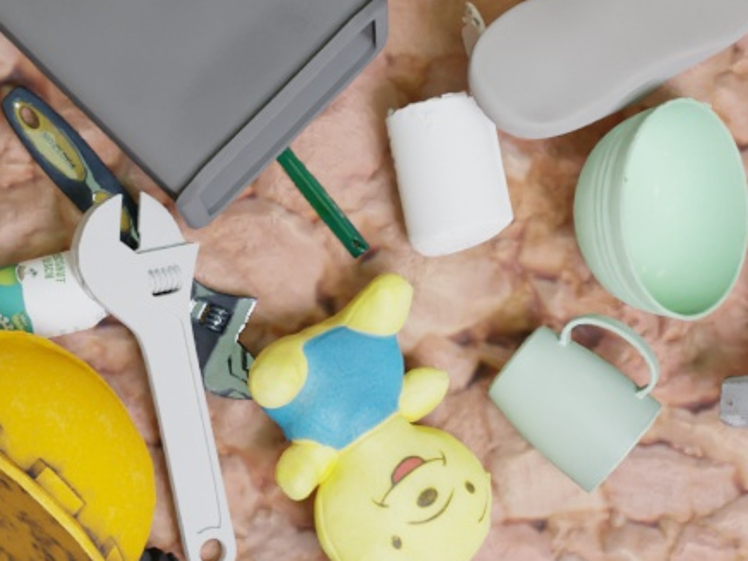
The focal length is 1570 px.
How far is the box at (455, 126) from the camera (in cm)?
109.5
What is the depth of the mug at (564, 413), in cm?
110.3
